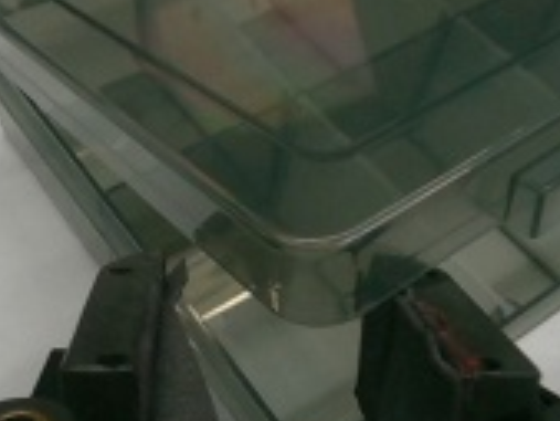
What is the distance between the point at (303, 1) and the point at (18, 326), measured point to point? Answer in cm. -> around 10.0 cm
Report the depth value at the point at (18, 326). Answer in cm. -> around 16.2 cm
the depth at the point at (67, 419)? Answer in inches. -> around 2.7 in
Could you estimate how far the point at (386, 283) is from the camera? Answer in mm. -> around 94 mm
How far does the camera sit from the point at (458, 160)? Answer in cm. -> around 10.1 cm
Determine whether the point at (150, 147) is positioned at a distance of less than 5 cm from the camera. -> nope
